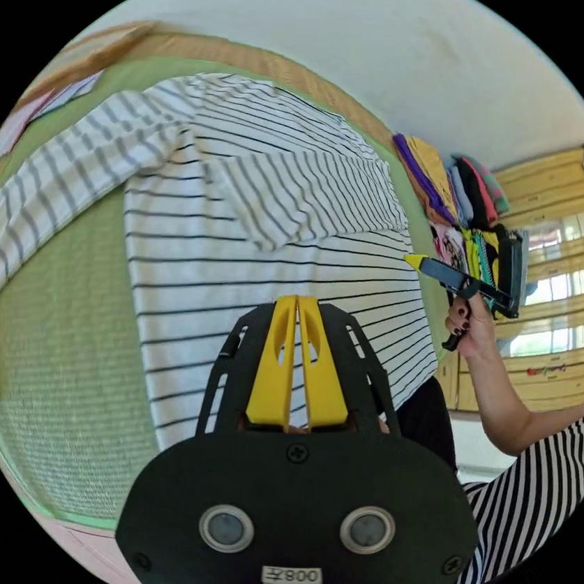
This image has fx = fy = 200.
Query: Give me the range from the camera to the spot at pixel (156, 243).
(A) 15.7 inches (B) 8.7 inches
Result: B
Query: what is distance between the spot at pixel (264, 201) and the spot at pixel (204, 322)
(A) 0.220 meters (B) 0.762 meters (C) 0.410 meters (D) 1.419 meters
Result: A
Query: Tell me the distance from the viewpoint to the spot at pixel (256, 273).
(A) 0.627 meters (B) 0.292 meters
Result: B
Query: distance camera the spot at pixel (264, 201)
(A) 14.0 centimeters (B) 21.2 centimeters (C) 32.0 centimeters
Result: C
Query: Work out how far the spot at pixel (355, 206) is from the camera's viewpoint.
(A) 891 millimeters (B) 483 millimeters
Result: B
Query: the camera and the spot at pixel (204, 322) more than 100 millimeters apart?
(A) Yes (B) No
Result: A
